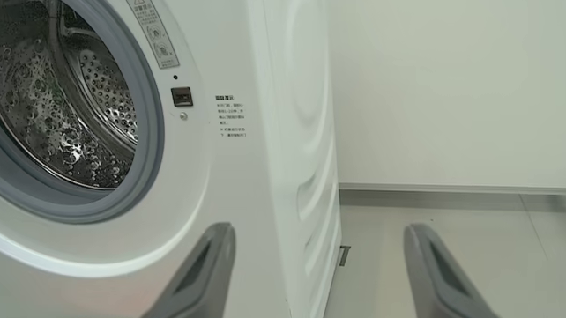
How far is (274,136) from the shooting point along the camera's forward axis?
0.51 metres

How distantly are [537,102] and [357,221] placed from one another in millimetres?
512

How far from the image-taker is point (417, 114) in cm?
107.1

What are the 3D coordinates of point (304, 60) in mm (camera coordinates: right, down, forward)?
(31, -145, 672)

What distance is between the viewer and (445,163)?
1.09 meters

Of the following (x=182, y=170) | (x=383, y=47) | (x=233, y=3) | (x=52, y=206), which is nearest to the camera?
(x=233, y=3)

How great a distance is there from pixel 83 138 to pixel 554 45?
95.6cm

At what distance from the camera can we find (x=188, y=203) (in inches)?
21.74

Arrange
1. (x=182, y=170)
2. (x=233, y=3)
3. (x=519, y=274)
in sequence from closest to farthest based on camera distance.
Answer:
(x=233, y=3) < (x=182, y=170) < (x=519, y=274)

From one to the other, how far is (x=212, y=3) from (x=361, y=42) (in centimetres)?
65.9

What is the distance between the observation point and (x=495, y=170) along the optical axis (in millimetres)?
1067

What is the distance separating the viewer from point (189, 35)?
1.520 ft

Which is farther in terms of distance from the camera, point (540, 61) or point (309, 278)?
point (540, 61)

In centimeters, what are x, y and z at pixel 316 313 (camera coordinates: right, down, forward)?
(5.4, 26.2, 70.8)

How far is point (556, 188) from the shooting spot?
1042mm

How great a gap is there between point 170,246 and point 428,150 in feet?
2.45

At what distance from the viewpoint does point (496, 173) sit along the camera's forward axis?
3.499ft

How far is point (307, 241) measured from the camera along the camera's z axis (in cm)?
65.7

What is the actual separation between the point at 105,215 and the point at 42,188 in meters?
0.14

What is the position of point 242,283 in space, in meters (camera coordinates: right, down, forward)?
(-0.056, 0.164, 0.560)

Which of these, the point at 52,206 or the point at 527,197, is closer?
the point at 52,206

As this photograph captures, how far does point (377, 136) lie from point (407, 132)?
75 millimetres

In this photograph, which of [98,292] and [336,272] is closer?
[98,292]
